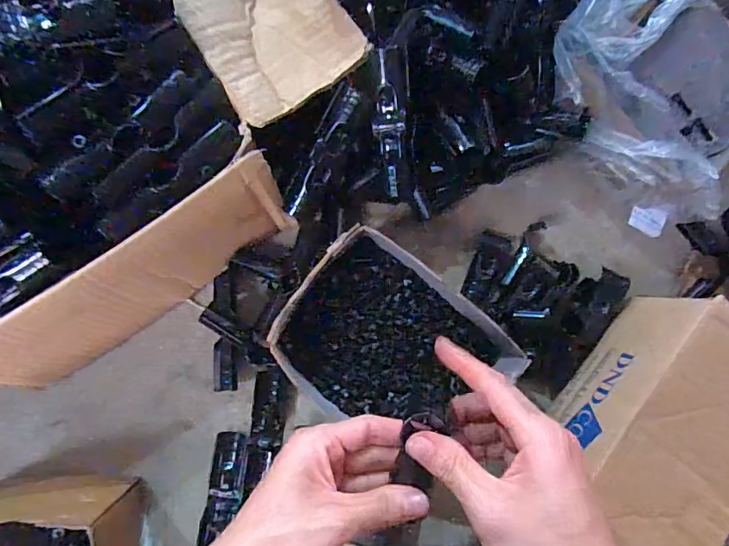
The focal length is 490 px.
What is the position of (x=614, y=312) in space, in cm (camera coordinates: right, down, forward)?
(27.3, 4.3, 51.2)

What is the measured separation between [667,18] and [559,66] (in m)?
0.103

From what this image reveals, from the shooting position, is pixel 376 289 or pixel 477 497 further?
pixel 376 289

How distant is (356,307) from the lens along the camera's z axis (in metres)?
0.482

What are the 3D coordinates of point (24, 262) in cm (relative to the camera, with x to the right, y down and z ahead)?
(-25.1, -0.8, 37.8)

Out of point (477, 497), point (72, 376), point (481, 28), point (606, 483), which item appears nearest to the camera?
point (477, 497)

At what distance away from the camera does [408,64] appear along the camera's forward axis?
1.430 ft

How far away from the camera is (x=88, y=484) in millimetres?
467

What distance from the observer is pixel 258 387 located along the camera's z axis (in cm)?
50.8

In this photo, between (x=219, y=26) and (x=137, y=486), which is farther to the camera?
(x=137, y=486)

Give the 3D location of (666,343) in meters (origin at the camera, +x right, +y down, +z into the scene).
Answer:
(0.267, 0.062, 0.412)

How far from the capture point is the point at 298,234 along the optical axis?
489mm

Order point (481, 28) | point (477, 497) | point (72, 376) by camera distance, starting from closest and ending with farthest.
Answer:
1. point (477, 497)
2. point (481, 28)
3. point (72, 376)

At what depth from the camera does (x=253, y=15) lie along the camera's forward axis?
1.414ft

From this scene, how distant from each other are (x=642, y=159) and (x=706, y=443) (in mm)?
270

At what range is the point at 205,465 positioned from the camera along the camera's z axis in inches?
20.23

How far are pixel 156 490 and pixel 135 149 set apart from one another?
0.339 metres

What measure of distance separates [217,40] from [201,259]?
19.3 centimetres

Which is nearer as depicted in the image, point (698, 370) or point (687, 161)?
point (698, 370)

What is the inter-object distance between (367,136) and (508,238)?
7.96 inches

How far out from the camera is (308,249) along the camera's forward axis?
49.6 centimetres

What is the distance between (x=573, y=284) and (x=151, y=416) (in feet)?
1.530

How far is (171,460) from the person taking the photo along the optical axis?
511 millimetres
